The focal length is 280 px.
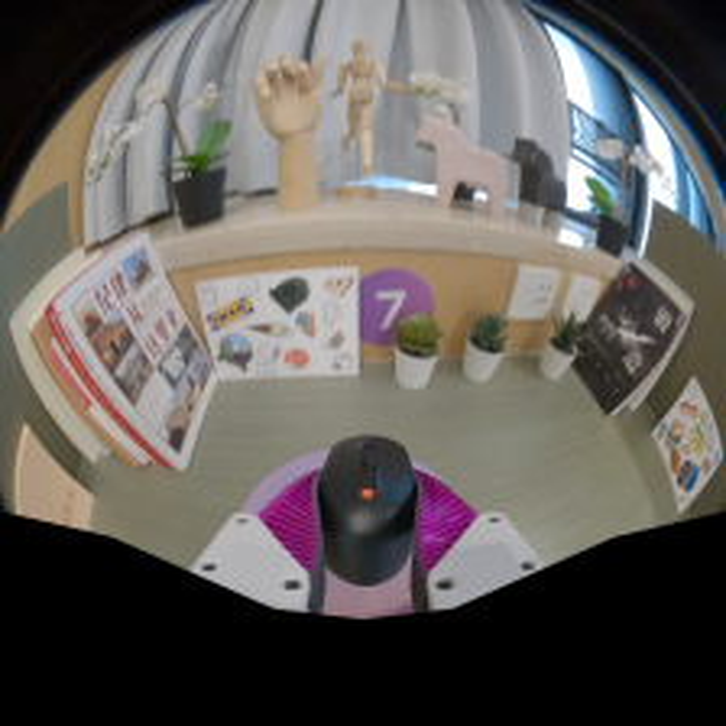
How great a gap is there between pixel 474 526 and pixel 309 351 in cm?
32.4

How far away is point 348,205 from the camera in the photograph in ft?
1.113

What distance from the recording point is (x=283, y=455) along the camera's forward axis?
30.3 cm

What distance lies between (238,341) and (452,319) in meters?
0.302

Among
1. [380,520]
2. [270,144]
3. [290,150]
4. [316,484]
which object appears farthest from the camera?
[270,144]

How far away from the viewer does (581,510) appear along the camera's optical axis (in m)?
0.227

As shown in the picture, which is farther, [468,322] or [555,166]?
[555,166]

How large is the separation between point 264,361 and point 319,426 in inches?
4.90

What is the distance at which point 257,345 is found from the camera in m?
0.367

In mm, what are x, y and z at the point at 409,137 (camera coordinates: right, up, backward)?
(121, 586, -557)

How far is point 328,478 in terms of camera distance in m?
0.120

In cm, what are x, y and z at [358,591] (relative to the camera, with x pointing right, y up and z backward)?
(-0.5, -20.3, -18.8)

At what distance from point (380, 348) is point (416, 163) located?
0.545 metres

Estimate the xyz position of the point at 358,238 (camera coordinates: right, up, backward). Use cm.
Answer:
(-0.6, 14.2, -30.4)

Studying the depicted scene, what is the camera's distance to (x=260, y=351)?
1.221 ft

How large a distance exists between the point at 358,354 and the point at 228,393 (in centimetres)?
19.4

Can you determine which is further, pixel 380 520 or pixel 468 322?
pixel 468 322

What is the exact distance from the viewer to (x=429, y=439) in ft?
1.066

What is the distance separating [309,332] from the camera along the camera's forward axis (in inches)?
14.38

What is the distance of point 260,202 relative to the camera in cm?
41.0

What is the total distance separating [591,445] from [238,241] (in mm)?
547

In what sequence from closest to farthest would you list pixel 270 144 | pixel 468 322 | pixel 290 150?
pixel 290 150
pixel 468 322
pixel 270 144

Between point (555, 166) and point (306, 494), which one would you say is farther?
point (555, 166)
